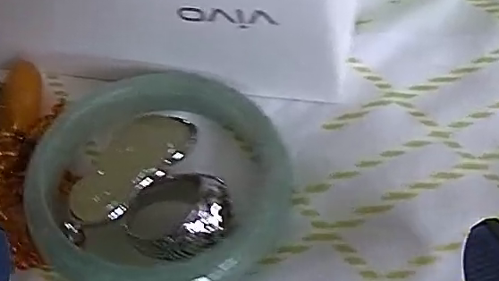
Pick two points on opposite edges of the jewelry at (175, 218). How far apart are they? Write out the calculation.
True size ≈ 2.7 cm
Edge pixels: (127, 234), (230, 200)
Size in the image = √((230 − 127)² + (234 − 200)²) = 108 px
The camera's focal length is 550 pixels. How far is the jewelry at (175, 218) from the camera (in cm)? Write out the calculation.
Distance from the camera = focal length × true size / size in the image = 550 × 2.7 / 108 = 13.8 cm
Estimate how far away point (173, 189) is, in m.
0.138
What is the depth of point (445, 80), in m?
0.156
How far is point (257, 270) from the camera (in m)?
0.131
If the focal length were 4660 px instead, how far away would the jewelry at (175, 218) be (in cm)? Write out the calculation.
Distance from the camera = focal length × true size / size in the image = 4660 × 2.7 / 108 = 116.5 cm
